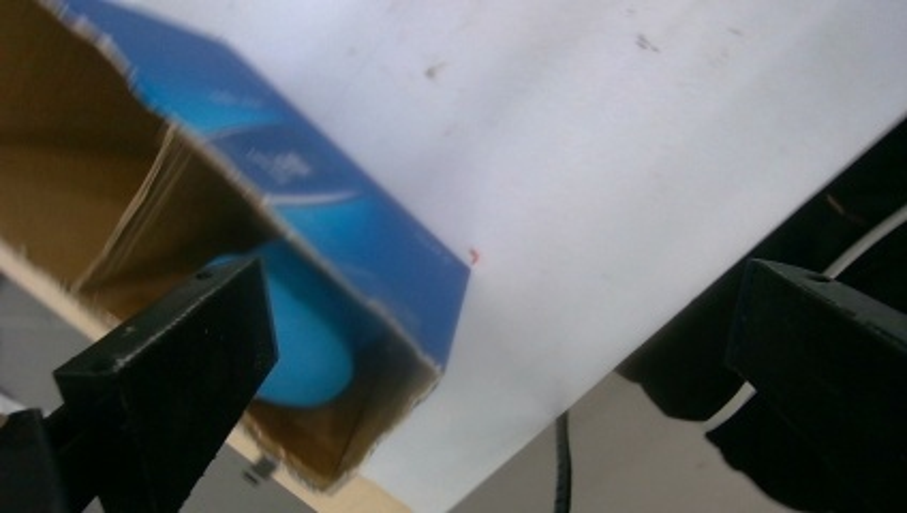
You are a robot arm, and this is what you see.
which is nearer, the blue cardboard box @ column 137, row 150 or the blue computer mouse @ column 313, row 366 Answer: The blue computer mouse, by the look of it.
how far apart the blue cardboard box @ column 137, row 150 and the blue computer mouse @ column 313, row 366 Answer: That's roughly 22.5 centimeters.
